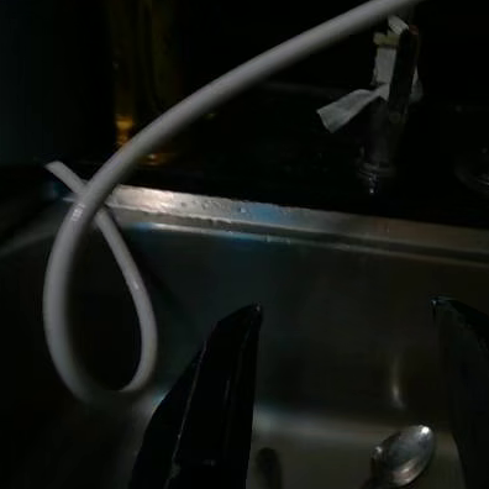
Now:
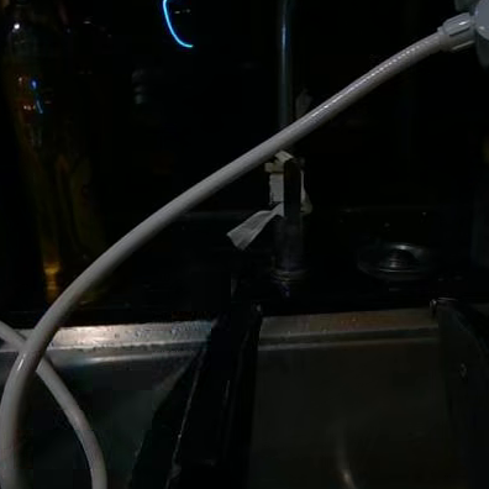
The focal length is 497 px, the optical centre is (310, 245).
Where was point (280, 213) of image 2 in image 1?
[384, 95]
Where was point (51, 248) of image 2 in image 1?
[126, 99]
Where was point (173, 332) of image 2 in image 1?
[242, 212]
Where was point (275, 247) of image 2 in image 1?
[368, 137]
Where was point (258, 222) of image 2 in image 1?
[354, 103]
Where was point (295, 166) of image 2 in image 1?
[413, 38]
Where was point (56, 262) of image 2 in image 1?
[130, 115]
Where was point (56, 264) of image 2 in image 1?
[129, 118]
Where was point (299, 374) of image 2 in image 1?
[369, 281]
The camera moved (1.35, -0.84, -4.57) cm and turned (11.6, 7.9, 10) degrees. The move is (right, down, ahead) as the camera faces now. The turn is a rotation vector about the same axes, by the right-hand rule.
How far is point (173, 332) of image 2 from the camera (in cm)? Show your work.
Match in image 1: (242, 212)
Lens distortion: small
Corrected for the turn = (242, 212) rotated by (-11.6, -7.9, -10) degrees = (174, 332)
Parallax in x = 174 - 173 = 1 px, too small to triangulate
Depth ≈ 41.1 cm
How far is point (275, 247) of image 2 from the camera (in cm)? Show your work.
Match in image 1: (368, 137)
Lens distortion: small
Corrected for the turn = (368, 137) rotated by (-11.6, -7.9, -10) degrees = (288, 237)
Parallax in x = 288 - 275 = 13 px
Pixels from centre = 288 - 310 = -22 px
Depth = (focal length × move right - pixels from centre × move ahead) / parallax = (497 × 1.35 - (-22) × (-4.57)) / 13 = (670.95 - 100.54) / 13 = 570.41 / 13 = 43.9 cm
